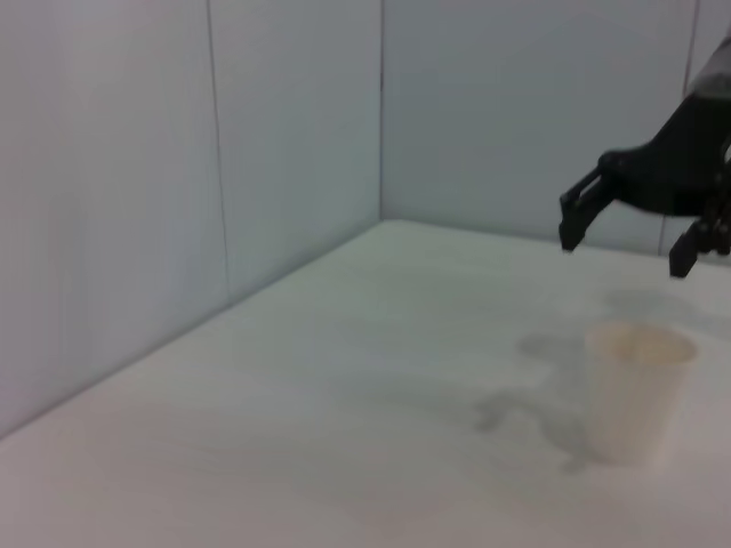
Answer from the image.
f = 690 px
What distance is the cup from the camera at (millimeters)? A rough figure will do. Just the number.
455
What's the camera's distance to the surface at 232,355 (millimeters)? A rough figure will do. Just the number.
613
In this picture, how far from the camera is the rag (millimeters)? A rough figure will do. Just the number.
Not found
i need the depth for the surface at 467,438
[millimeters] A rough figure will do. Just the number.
501
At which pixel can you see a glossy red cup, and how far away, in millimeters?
No glossy red cup in view
